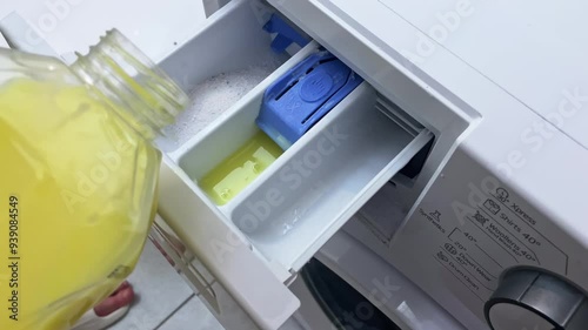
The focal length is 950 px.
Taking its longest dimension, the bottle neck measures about 6 centimeters.
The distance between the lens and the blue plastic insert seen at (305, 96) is 55 centimeters.
